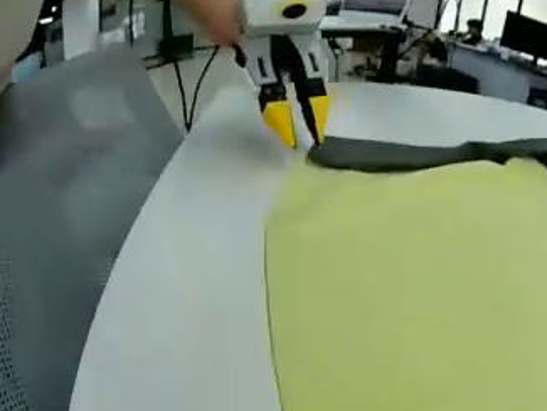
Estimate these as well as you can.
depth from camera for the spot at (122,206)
Depth: 31.7 cm.

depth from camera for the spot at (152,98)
Depth: 43.3 cm.

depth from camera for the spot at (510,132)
Depth: 46.9 cm.

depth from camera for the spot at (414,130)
Depth: 43.8 cm.

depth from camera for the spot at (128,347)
Depth: 18.0 cm.

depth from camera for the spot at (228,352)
Depth: 17.0 cm.

